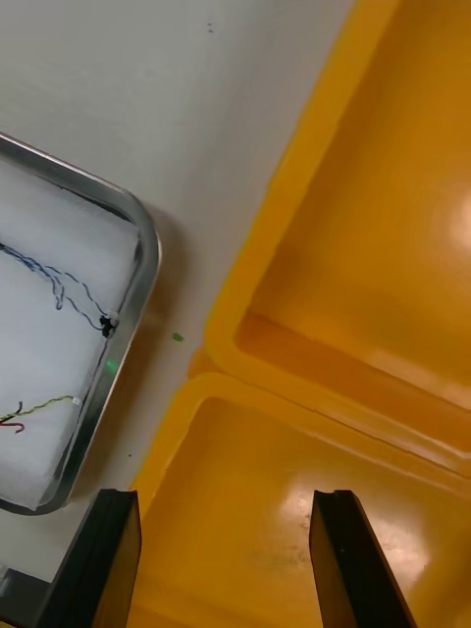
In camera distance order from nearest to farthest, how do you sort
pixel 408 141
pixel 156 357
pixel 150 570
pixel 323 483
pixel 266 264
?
pixel 266 264, pixel 408 141, pixel 156 357, pixel 323 483, pixel 150 570

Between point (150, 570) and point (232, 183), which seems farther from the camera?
point (150, 570)

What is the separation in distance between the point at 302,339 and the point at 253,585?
0.774ft

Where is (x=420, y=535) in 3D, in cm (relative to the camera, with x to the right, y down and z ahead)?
(15.9, 18.2, 31.5)

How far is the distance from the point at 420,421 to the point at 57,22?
31.6cm

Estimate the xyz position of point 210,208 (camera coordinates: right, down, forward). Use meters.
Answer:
(-0.011, -0.068, 0.250)

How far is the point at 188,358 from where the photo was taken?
282mm

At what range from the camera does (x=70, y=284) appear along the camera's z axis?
0.860 ft

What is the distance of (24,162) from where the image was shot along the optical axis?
0.697 ft

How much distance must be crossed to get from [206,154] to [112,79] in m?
0.070

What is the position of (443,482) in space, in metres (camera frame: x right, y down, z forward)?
(0.126, 0.099, 0.224)

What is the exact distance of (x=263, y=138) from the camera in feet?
0.775

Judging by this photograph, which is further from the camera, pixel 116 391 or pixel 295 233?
pixel 116 391

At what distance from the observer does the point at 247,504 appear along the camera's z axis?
31.3cm

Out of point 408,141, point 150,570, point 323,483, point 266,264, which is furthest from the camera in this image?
point 150,570

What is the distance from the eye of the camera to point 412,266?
252mm

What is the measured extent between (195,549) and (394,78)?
1.237ft

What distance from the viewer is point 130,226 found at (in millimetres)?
249

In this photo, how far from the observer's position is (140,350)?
0.922 ft

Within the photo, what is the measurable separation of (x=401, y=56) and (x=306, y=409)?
0.207 m

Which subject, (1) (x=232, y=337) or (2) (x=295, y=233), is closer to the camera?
(1) (x=232, y=337)

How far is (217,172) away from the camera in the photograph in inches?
9.57

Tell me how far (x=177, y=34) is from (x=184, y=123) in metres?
0.047
